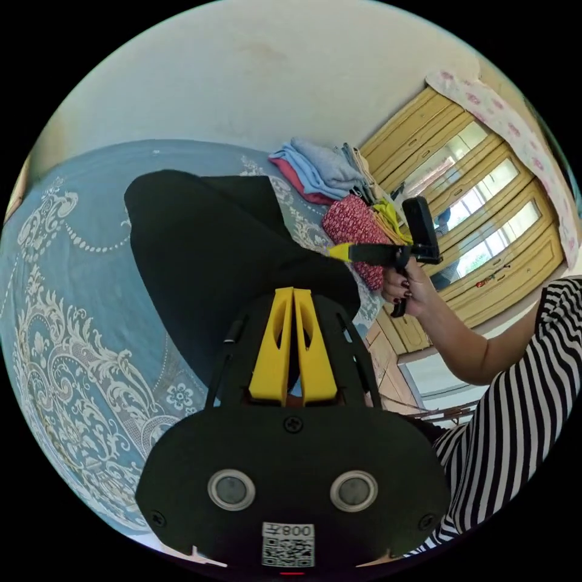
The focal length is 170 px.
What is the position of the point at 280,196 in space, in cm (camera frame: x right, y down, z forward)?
(-5.0, -40.6, 62.2)

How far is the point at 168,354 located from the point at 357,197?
0.890 m

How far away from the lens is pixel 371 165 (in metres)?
1.143

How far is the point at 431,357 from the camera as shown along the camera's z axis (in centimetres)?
135.0

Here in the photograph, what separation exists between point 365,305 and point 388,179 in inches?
50.36

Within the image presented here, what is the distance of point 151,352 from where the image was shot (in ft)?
0.635

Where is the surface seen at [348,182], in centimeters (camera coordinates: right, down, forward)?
(28.5, -58.1, 72.8)

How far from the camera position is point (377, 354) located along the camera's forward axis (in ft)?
4.864

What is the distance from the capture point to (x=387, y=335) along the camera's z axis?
1.695m

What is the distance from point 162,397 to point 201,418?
22.9 cm

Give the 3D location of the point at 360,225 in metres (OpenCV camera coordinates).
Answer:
(0.258, -0.269, 0.590)

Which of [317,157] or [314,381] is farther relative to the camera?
[317,157]

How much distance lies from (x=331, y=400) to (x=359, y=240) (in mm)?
622

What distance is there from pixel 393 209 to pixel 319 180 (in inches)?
23.95

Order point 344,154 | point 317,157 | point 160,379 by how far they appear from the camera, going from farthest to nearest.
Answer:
point 344,154 → point 317,157 → point 160,379

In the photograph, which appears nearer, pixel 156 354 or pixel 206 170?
pixel 156 354

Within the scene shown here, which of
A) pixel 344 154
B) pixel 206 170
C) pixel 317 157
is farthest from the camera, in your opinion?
pixel 344 154

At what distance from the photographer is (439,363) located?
130.3 cm

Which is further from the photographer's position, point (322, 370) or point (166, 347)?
point (166, 347)

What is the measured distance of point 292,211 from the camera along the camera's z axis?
60.1 centimetres

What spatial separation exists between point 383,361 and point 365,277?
1294mm

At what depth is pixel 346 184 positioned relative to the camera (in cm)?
73.5

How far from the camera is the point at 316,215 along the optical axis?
701mm
